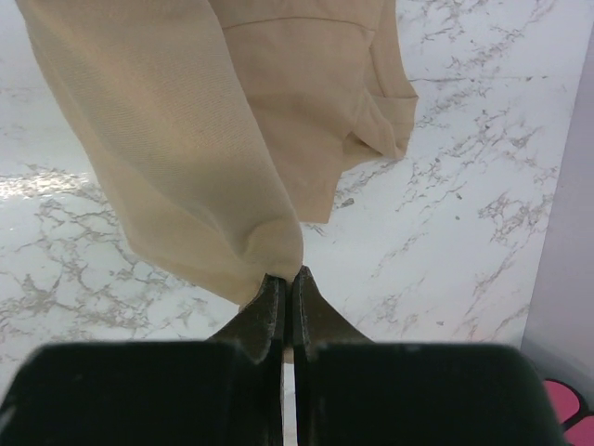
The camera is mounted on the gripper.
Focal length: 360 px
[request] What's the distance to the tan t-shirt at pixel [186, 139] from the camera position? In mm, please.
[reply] 106 mm
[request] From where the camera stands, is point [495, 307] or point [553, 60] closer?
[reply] Point [553, 60]
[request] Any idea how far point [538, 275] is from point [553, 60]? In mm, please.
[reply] 288 mm
